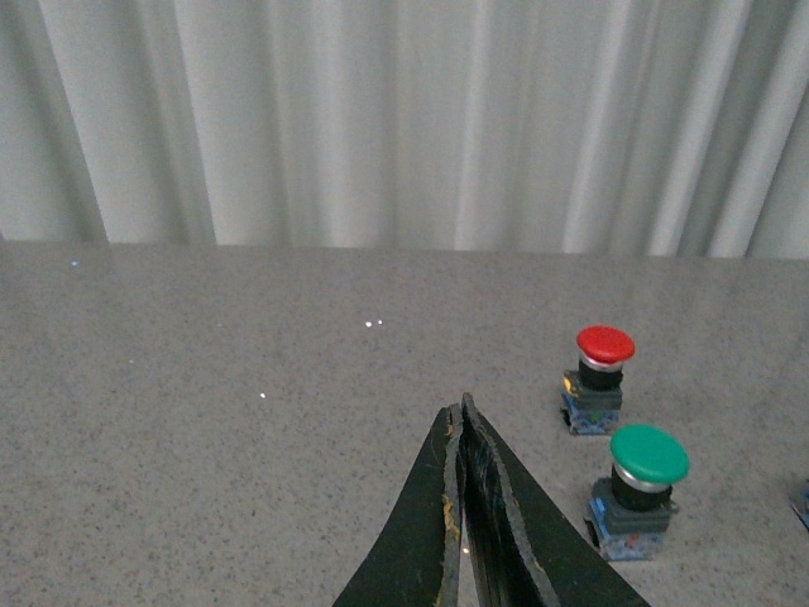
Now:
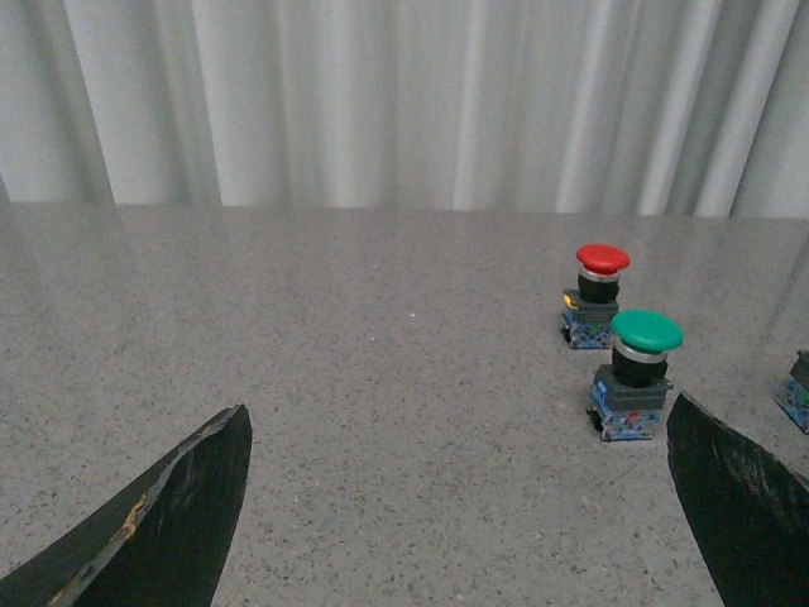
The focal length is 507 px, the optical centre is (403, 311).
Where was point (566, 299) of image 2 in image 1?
[567, 383]
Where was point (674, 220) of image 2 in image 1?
[686, 262]
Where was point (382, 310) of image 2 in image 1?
[373, 382]
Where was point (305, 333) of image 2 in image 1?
[290, 412]
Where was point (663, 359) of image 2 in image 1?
[666, 488]
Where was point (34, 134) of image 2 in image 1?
[26, 174]
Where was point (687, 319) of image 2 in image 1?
[696, 394]
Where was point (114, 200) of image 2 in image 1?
[107, 239]
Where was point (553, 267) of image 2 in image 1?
[555, 325]
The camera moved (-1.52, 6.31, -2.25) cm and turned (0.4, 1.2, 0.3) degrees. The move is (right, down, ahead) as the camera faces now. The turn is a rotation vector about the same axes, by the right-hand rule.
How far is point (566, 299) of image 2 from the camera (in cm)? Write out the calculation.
Same point in image 1: (567, 383)
Lens distortion: small
Without the rotation = (567, 383) rotated by (-0.4, -1.2, -0.3) degrees = (556, 385)
Disparity in y = 385 - 299 = 86 px
Pixels from centre = 385 - 311 = 74 px
Depth = (focal length * move down - pixels from centre * move ahead) / disparity = (507 * 6.31 - 74 * (-2.25)) / 86 = (3199.17 - (-166.5)) / 86 = 3365.67 / 86 = 39.1 cm
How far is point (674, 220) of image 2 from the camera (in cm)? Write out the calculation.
Same point in image 1: (686, 262)
Lens distortion: small
Without the rotation = (686, 262) rotated by (-0.4, -1.2, -0.3) degrees = (672, 265)
Disparity in y = 265 - 220 = 45 px
Pixels from centre = 265 - 311 = -46 px
Depth = (focal length * move down - pixels from centre * move ahead) / disparity = (507 * 6.31 - (-46) * (-2.25)) / 45 = (3199.17 - 103.5) / 45 = 3095.67 / 45 = 68.8 cm
